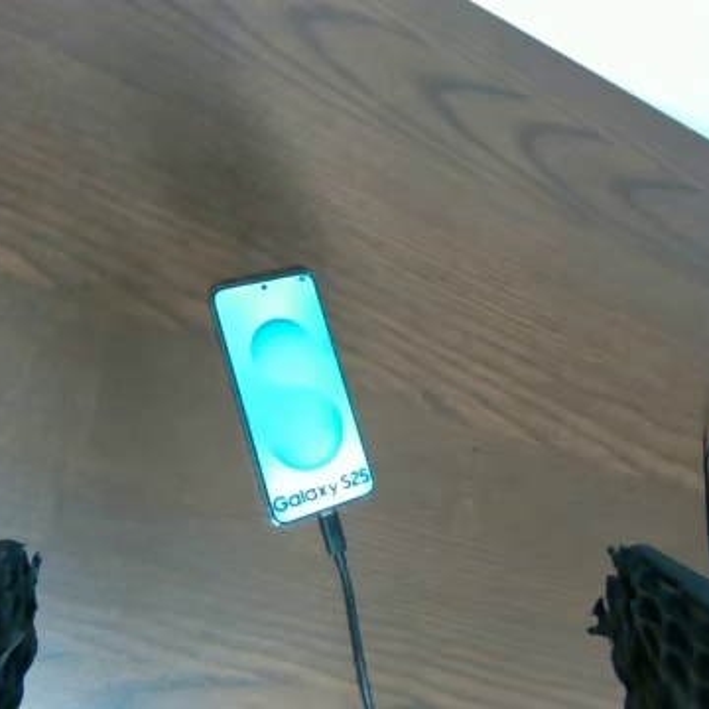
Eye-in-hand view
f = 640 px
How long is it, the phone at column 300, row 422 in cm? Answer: 14.8 cm.
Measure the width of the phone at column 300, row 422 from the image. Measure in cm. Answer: 6.8 cm.
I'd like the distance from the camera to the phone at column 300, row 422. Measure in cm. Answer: 38.6 cm.
